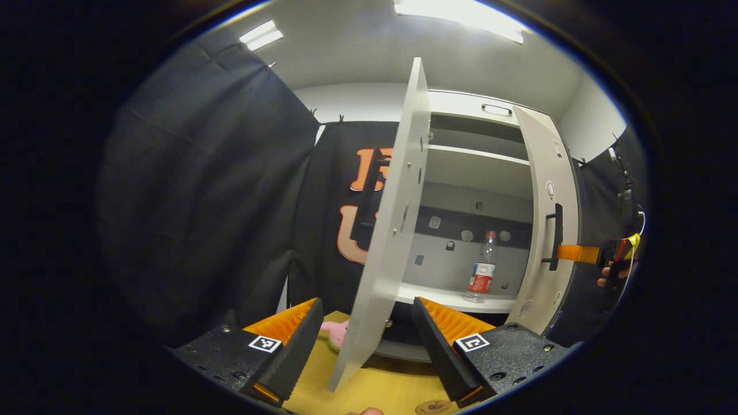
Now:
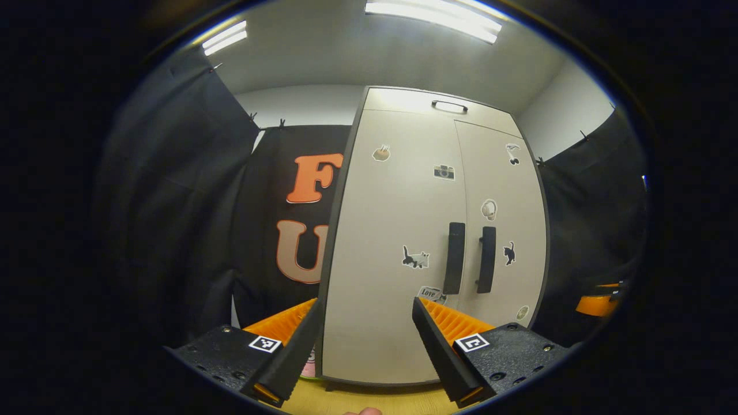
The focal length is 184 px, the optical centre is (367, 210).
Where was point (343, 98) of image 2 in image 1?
[395, 96]
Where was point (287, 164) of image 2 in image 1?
[350, 156]
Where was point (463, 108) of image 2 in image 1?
[508, 111]
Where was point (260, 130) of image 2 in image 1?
[321, 124]
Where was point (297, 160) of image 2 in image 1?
[359, 152]
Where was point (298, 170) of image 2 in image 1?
[361, 161]
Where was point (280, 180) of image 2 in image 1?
[343, 169]
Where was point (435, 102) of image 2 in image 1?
[483, 106]
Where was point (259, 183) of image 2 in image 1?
[323, 172]
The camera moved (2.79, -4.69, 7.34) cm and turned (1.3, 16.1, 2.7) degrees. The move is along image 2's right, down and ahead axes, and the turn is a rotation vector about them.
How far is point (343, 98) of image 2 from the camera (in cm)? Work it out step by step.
In image 1: (395, 96)
Lens distortion: too large to triangulate
Estimated depth: about 141.4 cm
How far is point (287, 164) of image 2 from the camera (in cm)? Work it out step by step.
In image 1: (350, 156)
Lens distortion: too large to triangulate
Estimated depth: about 87.5 cm
